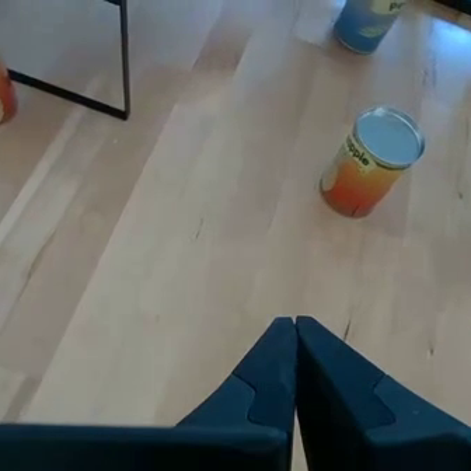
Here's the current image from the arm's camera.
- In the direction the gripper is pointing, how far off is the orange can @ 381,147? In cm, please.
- roughly 32.1 centimeters
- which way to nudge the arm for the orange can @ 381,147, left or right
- right
